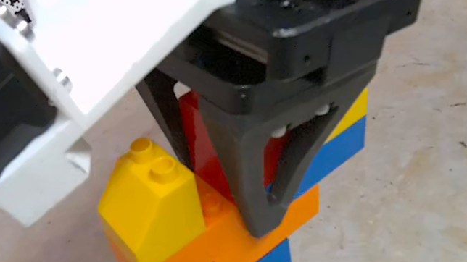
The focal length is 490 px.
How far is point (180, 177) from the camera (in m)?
0.177
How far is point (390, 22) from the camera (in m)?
0.144
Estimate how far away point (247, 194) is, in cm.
18.2
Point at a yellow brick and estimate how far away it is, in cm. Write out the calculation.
Location: (151, 208)
Edge pixels: (115, 245), (186, 167)
Apparent size = √((186 − 115)² + (245 − 167)²) = 105 px
True size ≈ 3.8 cm
Depth = focal length × true size / apparent size = 490 × 3.8 / 105 = 17.7 cm
